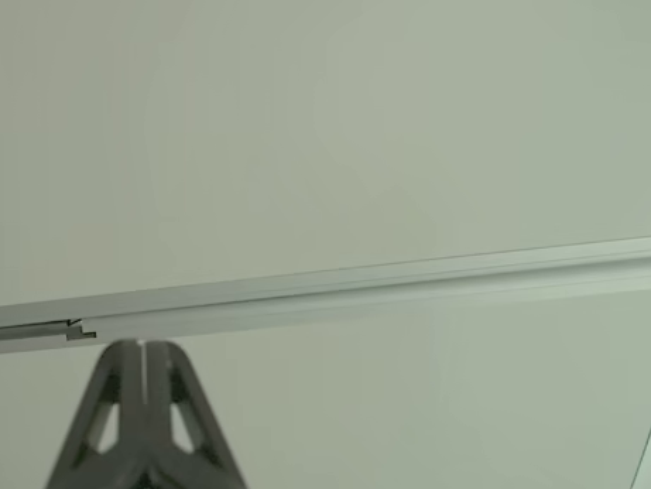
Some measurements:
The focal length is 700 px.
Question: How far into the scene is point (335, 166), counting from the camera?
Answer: Roughly 715 mm.

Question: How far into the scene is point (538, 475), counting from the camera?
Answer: Roughly 941 mm.

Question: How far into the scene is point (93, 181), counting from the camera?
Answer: Roughly 651 mm.

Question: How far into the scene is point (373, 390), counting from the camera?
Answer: Roughly 815 mm.

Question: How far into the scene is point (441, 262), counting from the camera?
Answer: Roughly 770 mm.

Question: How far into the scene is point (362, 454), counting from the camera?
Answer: Roughly 855 mm.

